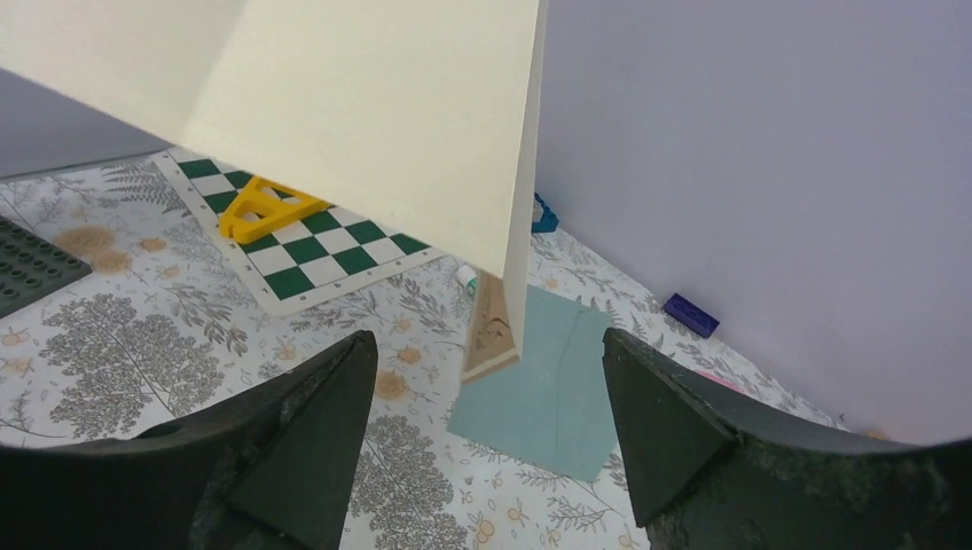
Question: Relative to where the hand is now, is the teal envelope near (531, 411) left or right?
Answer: Right.

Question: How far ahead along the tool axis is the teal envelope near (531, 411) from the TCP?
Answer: 11.2 centimeters.

